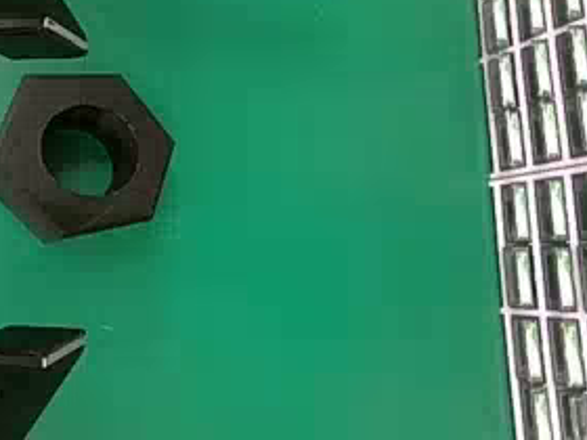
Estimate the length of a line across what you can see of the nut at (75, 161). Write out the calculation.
Real size ~ 8.5 cm
Opposite edges: (75, 76), (75, 235)
Size in pixels = 235 - 76 = 159 px
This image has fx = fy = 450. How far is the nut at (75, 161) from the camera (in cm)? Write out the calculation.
Distance from the camera = focal length * real size / size in pixels = 450 * 8.5 / 159 = 24.1 cm
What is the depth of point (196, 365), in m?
0.32
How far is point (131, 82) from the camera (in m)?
0.31
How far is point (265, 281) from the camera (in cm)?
35.8
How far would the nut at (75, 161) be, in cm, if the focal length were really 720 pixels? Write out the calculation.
Distance from the camera = focal length * real size / size in pixels = 720 * 8.5 / 159 = 38.5 cm
